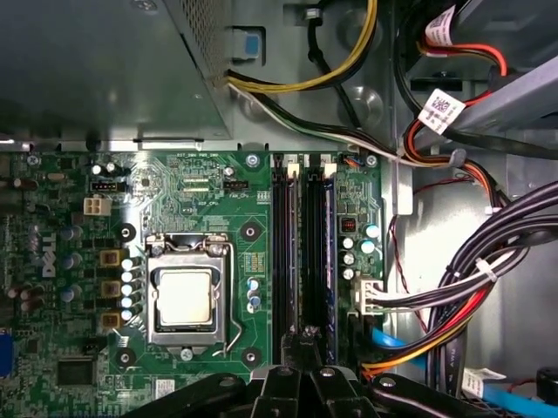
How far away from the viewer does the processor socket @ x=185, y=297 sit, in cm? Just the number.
20.2
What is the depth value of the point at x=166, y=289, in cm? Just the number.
20.1
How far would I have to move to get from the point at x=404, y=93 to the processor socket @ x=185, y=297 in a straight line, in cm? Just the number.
15.9
